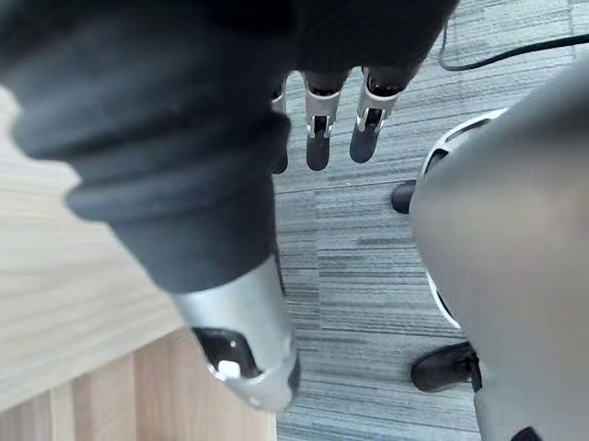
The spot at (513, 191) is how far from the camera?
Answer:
About 12.7 centimetres.
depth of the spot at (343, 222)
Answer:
About 62.0 centimetres.
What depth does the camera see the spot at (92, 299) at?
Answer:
About 24.8 centimetres.
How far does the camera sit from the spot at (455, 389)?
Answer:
About 55.0 centimetres.
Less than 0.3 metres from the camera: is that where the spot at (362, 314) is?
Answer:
No.
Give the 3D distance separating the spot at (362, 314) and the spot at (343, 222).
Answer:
About 20.6 centimetres.
